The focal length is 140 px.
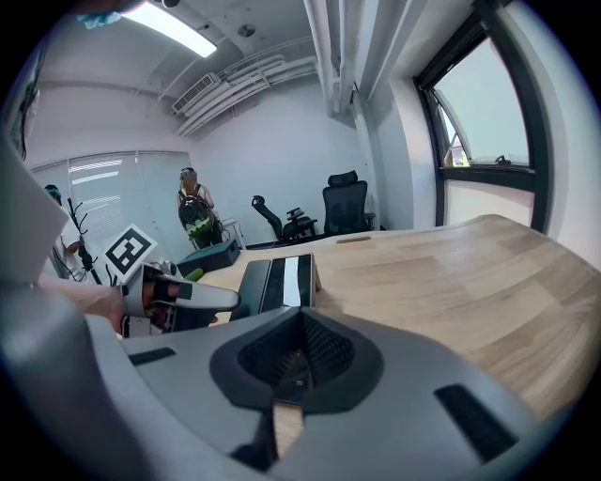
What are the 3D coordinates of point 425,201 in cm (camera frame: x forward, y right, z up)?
(97.1, 109.9, 32.6)

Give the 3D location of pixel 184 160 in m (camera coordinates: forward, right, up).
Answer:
(2.092, -2.236, 1.532)

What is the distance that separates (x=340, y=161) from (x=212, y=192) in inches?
97.25

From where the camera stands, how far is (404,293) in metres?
0.202

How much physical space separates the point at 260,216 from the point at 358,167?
72.14 inches

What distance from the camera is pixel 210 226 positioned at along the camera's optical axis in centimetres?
135.4

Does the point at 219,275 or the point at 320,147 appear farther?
the point at 320,147

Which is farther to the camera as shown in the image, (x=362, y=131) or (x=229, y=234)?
(x=229, y=234)

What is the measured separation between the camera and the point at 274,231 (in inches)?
83.36

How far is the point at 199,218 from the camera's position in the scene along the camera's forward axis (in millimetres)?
1239

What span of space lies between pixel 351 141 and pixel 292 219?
147.2 centimetres

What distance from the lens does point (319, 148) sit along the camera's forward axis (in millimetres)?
1930

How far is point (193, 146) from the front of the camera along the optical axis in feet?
7.336

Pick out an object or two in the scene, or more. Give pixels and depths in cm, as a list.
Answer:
- phone (277, 281): 18.1 cm

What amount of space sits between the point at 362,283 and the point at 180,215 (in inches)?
64.97

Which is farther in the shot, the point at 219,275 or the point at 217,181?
the point at 217,181

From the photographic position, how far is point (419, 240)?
0.333 m

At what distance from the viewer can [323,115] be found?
1724mm
